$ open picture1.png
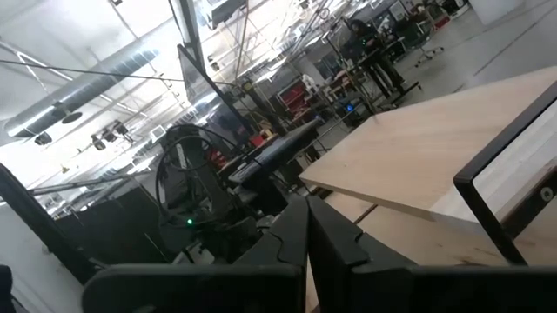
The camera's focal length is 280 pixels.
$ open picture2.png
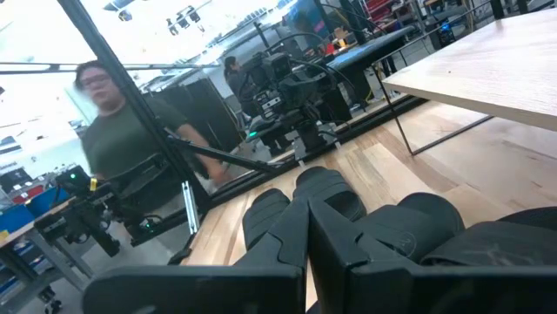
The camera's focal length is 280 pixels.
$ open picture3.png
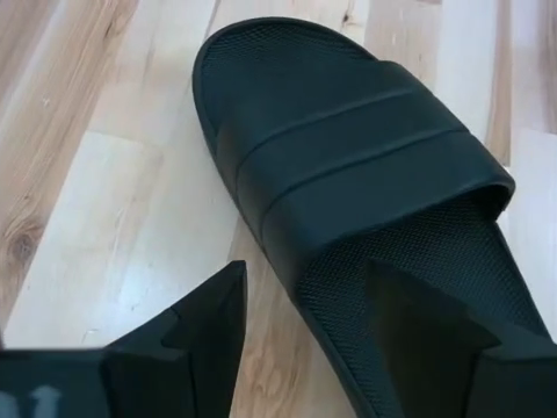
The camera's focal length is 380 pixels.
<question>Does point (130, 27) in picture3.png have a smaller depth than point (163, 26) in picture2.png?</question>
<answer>Yep</answer>
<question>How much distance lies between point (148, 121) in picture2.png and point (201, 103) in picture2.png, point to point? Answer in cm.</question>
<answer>361.1 cm</answer>
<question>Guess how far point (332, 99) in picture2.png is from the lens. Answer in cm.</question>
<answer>113.5 cm</answer>
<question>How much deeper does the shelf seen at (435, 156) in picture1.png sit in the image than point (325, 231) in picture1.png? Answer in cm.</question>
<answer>17.1 cm</answer>
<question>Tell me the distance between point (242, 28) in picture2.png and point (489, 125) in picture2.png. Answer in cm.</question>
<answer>382.3 cm</answer>
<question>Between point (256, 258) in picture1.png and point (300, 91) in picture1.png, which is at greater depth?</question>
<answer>Point (300, 91) in picture1.png</answer>
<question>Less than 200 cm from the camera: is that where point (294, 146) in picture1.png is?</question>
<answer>Yep</answer>
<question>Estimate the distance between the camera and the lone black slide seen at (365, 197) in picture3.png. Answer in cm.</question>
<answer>12.7 cm</answer>
